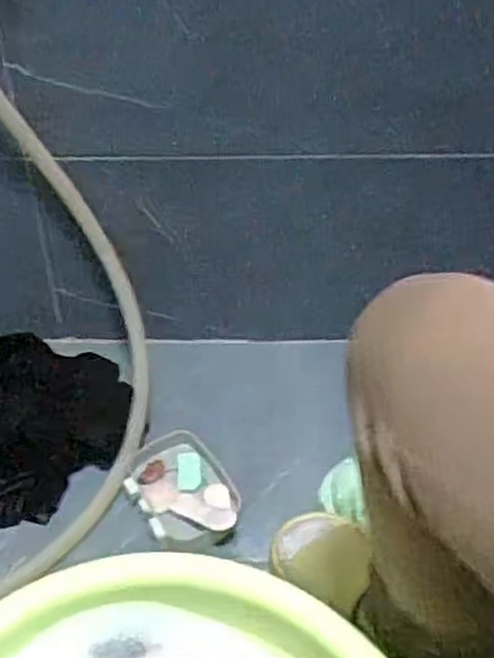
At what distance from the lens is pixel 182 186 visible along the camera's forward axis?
0.834 metres

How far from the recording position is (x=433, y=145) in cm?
79.4

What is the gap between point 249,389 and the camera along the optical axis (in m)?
0.948

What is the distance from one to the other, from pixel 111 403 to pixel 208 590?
1.114 ft

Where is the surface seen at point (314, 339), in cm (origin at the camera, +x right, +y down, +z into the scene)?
(9.0, 1.2, 100.2)

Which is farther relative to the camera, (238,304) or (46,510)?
(238,304)

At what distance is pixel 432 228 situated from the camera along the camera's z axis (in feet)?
2.941

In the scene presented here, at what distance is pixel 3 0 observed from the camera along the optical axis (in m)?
0.698

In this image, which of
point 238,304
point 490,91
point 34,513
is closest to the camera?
point 490,91

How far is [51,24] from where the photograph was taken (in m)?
0.697

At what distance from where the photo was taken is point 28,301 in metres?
0.958

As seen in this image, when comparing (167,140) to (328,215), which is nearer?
(167,140)

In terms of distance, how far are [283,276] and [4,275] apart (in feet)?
1.186

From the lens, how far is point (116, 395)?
875 millimetres

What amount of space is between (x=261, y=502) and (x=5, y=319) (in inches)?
16.41

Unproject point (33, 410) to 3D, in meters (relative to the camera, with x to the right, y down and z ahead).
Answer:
(-0.250, 0.094, 0.858)

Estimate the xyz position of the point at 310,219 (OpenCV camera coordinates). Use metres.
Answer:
(0.076, -0.132, 0.878)

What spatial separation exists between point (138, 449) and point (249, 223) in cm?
29.5

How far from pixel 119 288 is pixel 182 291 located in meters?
0.098

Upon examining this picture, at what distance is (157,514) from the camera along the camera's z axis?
77.5 centimetres

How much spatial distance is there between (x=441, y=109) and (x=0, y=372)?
1.915 ft

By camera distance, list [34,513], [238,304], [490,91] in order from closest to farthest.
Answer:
[490,91] < [34,513] < [238,304]

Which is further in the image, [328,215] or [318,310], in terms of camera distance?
[318,310]
